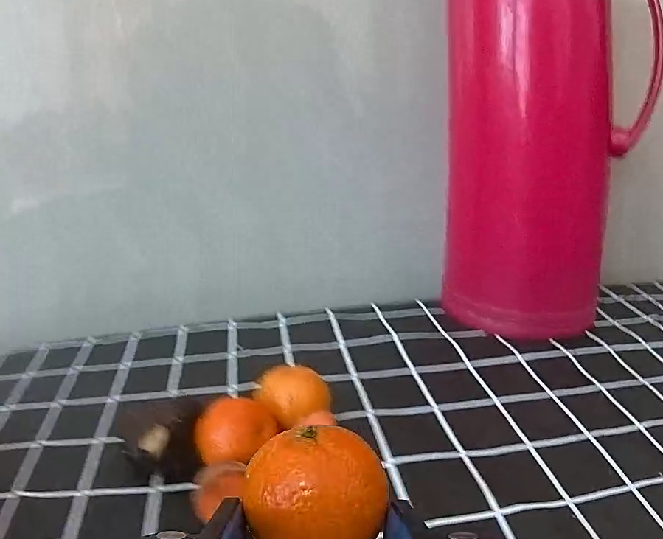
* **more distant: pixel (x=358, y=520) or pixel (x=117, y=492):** pixel (x=117, y=492)
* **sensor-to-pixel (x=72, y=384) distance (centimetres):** 34
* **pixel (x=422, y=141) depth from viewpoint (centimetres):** 46
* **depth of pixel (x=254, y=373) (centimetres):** 35
